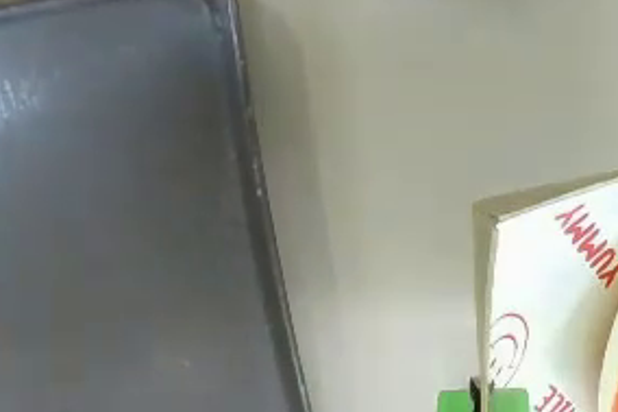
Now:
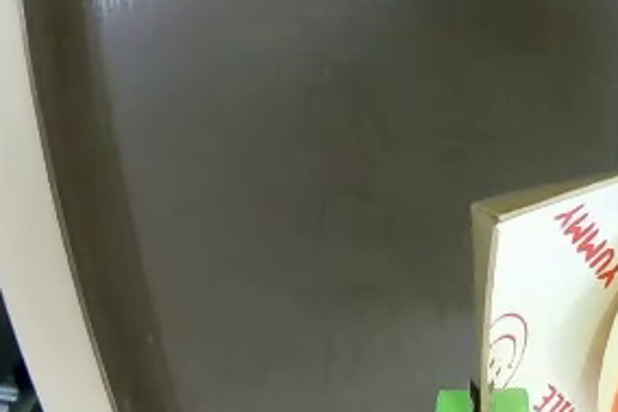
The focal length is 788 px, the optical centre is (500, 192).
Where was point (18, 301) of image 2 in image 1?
out of view
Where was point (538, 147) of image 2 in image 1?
[160, 303]
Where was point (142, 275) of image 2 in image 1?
out of view
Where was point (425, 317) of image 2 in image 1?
out of view
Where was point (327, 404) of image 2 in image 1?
out of view
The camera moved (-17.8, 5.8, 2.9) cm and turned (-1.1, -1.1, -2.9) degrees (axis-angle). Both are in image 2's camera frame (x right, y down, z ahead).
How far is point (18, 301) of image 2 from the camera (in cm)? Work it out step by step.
Match in image 1: out of view, so can't triangulate
Depth by eye ≈ 36.4 cm
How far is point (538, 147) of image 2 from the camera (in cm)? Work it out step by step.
Match in image 1: (160, 303)
Lens distortion: too large to triangulate
Depth by eye ≈ 33.4 cm
